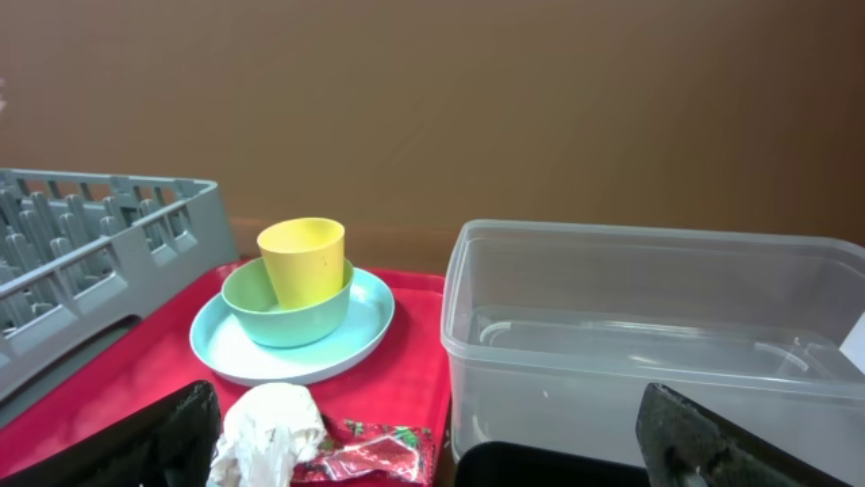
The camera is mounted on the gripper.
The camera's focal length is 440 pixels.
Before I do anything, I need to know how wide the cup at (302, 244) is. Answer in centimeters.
Roughly 6.7 cm
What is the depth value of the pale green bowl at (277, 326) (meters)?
Roughly 0.361 m
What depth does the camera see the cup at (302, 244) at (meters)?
Roughly 0.396 m
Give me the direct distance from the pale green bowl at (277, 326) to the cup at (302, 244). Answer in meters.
Roughly 0.077 m
